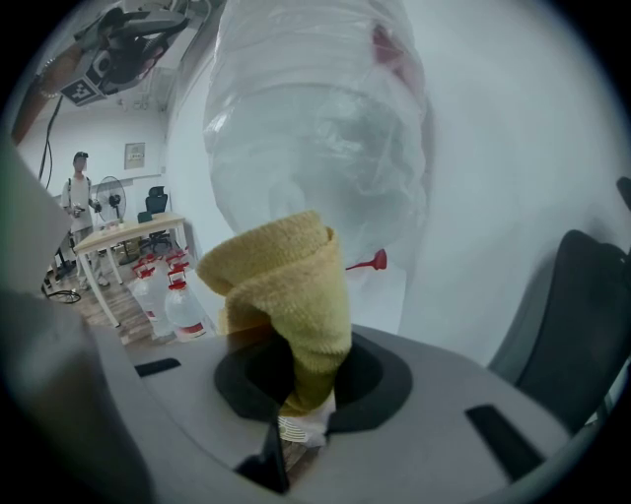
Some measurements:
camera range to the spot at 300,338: 6.9 cm.
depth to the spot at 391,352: 6.1 cm.
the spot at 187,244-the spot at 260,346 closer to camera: The spot at 260,346.
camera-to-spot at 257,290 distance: 6.4 cm.
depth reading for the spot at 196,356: 5.2 cm.
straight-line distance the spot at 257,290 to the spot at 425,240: 31.6 cm.
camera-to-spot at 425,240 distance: 26.3 cm.
